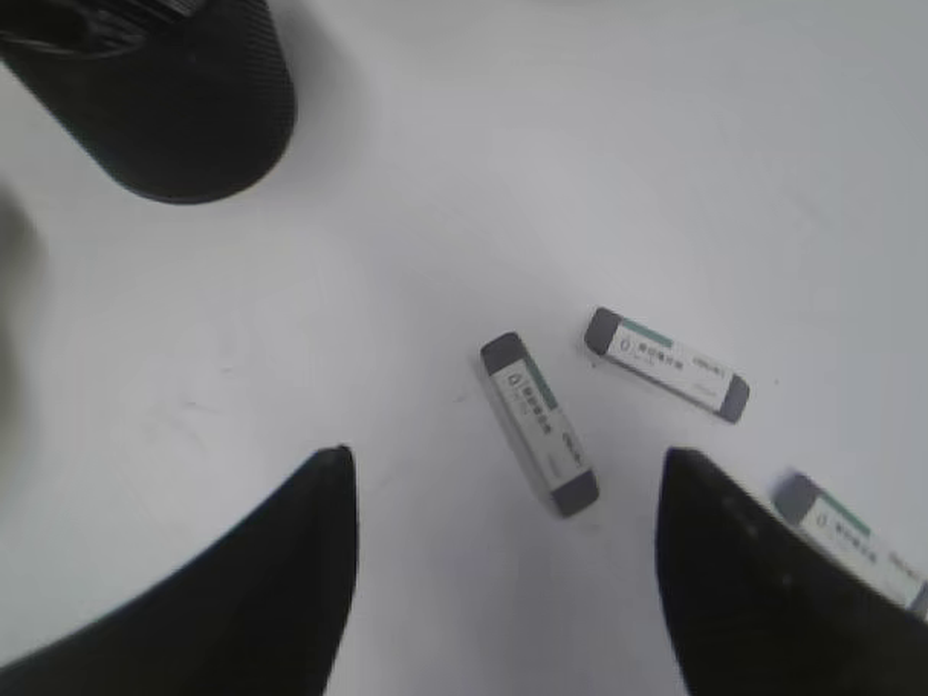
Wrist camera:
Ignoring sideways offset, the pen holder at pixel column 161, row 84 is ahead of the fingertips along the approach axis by 12 cm.
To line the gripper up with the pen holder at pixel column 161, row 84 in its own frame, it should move 9 cm to the left and 6 cm up.
